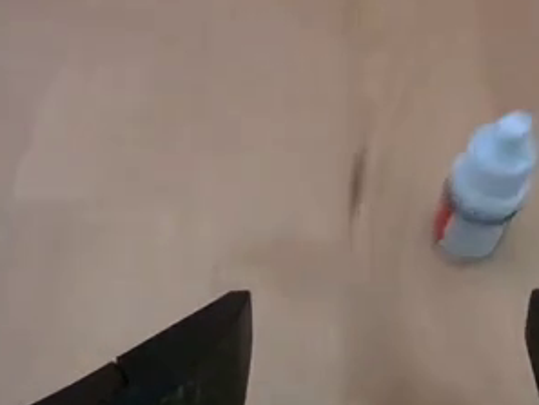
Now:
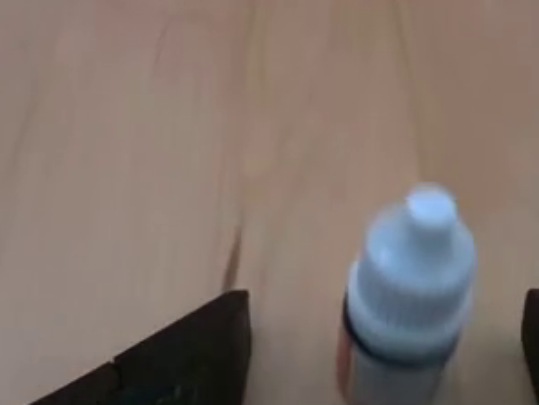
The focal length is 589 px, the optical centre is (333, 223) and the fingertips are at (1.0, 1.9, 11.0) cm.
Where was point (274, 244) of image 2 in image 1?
[388, 150]
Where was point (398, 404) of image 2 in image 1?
[473, 249]
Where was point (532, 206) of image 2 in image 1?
out of view
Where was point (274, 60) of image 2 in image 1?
[381, 6]
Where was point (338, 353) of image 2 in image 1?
[437, 217]
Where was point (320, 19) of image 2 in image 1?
out of view
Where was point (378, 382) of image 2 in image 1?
[462, 234]
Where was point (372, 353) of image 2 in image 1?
[462, 214]
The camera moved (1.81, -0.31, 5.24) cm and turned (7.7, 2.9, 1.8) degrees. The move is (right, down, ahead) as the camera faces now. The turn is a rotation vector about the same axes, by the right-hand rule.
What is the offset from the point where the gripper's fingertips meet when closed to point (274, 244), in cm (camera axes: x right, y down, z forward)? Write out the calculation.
In image 1: (388, 150)
Lens distortion: small
With the camera's turn undone = (388, 150) rotated by (-7.7, -2.9, -1.8) degrees = (357, 228)
Parallax in x = 357 - 274 = 83 px
Pixels from centre = 357 - 333 = 24 px
Depth = (focal length * move right - pixels from centre * move ahead) / parallax = (589 * 1.81 - 24 * 5.24) / 83 = (1066.09 - 125.76) / 83 = 940.33 / 83 = 11.3 cm
Right of the camera = (x - centre x) * depth / focal length = (274 - 333) * 11.3 / 589 = -1.1 cm
Down from the camera = (y - centre y) * depth / focal length = (244 - 223) * 11.3 / 589 = 0.4 cm
Offset = (right, down, depth) - fingertips = (-1.1, 0.4, 11.3) - (1.0, 1.9, 11.0) = (-2.1, -1.5, 0.3) cm
If I closed now, would that point be between the fingertips? maybe
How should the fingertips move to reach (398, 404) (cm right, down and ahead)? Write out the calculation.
In image 1: (473, 249)
Lens distortion: small
With the camera's turn undone = (473, 249) rotated by (-7.7, -2.9, -1.8) degrees = (446, 325)
Parallax in y = 325 - 404 = -79 px
Pixels from centre = 325 - 223 = 102 px
Depth = (focal length * move down - pixels from centre * move ahead) / parallax = (589 * (-0.31) - 102 * 5.24) / (-79) = (-182.59 - 534.48) / (-79) = -717.07 / (-79) = 9.1 cm
Right of the camera = (x - centre x) * depth / focal length = (398 - 333) * 9.1 / 589 = 1.0 cm
Down from the camera = (y - centre y) * depth / focal length = (404 - 223) * 9.1 / 589 = 2.8 cm
Offset = (right, down, depth) - fingertips = (1.0, 2.8, 9.1) - (1.0, 1.9, 11.0) = (0.0, 0.9, -1.9) cm
If I closed now, would that point be between the fingertips? yes
